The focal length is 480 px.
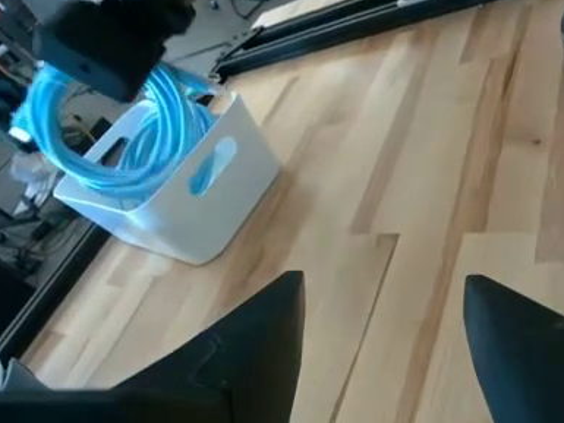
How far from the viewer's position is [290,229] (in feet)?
1.26

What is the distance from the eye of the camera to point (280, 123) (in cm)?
51.2

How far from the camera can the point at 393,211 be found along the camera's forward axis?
12.97 inches

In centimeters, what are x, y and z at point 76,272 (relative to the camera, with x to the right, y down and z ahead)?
(-21.5, 6.5, 53.3)

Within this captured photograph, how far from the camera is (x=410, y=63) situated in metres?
0.44

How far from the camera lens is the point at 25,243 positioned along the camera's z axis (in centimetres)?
319.8

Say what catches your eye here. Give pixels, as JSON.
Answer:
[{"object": "coil", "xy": [109, 128]}]

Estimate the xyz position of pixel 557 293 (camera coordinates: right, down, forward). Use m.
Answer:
(0.139, 0.042, 0.224)

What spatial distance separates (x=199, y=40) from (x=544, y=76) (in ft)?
13.37

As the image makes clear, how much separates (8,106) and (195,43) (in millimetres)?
1510

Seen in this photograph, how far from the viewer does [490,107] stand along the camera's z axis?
342 millimetres

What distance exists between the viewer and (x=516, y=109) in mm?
325

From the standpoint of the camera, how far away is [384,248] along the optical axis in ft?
1.02

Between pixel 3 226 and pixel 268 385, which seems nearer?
pixel 268 385

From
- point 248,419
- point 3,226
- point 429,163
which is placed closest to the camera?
point 248,419

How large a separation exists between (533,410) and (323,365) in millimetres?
220

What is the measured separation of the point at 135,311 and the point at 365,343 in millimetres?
238
